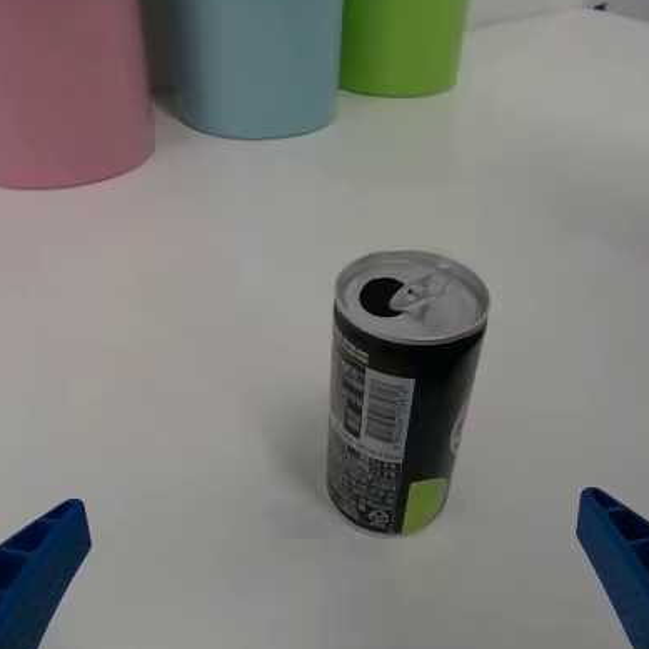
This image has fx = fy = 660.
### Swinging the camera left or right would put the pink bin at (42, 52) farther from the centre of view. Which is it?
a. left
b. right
b.

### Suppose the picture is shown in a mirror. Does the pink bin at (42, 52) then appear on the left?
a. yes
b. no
b.

